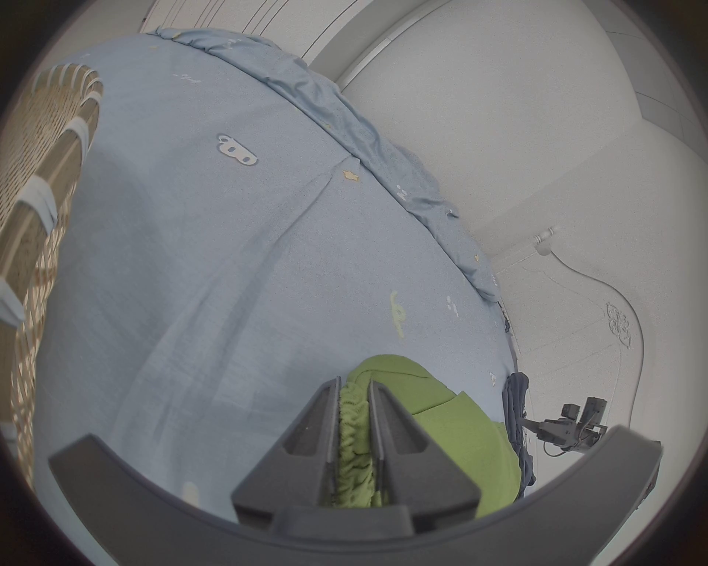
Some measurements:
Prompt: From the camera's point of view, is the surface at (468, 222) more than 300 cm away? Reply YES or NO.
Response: NO

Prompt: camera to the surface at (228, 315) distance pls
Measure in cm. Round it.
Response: ~9 cm

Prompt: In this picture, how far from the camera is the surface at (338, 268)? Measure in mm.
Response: ~168 mm

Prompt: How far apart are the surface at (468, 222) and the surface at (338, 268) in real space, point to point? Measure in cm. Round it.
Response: ~170 cm

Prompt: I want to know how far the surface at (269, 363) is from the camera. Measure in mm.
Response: ~94 mm

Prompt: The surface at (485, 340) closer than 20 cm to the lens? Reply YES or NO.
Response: NO

